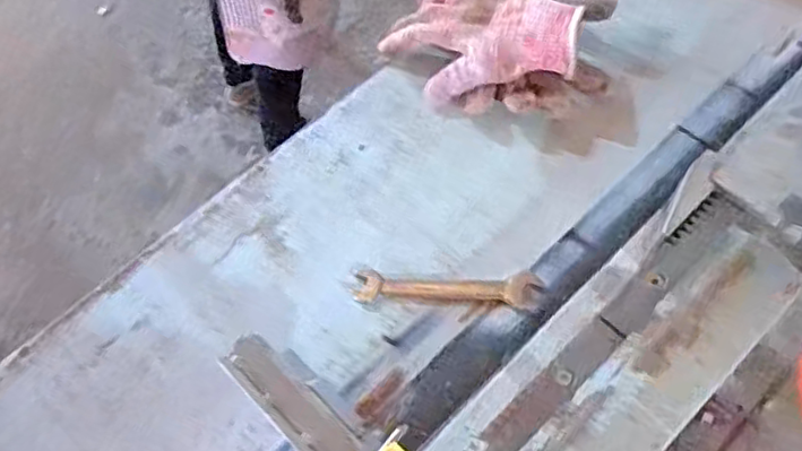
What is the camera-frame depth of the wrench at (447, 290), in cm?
57.6
